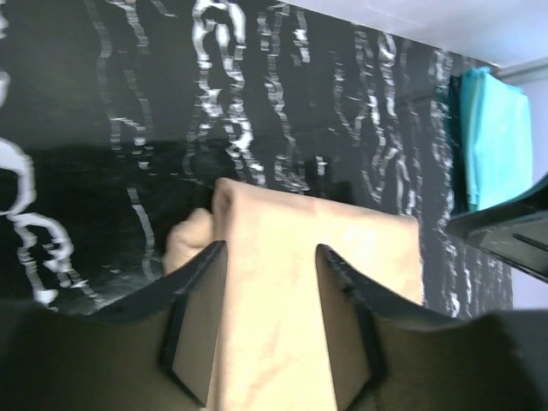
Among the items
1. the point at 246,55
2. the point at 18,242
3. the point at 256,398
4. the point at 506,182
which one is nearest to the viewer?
the point at 18,242

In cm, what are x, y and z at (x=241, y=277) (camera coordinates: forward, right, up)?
(20.3, -2.0, -4.2)

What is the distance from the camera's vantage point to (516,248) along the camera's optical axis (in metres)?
0.268

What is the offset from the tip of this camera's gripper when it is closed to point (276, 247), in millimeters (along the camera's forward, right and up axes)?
(73, 3, -7)

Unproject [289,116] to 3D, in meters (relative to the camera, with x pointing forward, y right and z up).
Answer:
(0.265, 0.012, 0.074)

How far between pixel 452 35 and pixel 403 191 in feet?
0.672

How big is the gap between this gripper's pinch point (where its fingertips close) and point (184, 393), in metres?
0.074

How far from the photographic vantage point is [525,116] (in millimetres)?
578

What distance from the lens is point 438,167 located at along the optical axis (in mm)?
436

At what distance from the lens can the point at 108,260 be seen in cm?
17.9

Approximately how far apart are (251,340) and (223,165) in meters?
0.114

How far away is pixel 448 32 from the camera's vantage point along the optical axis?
1.279ft

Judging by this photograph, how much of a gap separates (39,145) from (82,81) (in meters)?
0.040

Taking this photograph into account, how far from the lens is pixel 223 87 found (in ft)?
0.741

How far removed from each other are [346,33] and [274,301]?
0.831ft

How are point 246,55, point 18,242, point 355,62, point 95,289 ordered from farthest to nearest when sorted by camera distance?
1. point 355,62
2. point 246,55
3. point 95,289
4. point 18,242

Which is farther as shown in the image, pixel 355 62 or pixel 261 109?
pixel 355 62

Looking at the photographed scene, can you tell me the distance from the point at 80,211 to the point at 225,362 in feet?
0.376

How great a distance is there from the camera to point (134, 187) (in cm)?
18.9

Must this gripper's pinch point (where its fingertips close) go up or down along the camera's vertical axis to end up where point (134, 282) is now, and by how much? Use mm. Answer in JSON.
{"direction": "down", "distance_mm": 23}

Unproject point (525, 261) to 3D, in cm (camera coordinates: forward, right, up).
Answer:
(26.7, 20.2, -4.3)

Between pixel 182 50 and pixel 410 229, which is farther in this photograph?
pixel 410 229

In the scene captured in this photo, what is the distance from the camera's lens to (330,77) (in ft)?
0.976

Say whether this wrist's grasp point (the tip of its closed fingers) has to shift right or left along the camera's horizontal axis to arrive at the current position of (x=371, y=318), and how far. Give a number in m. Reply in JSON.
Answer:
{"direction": "right", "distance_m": 0.022}

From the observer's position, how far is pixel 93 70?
175mm

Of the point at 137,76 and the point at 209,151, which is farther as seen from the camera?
the point at 209,151

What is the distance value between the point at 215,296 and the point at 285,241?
11.0 centimetres
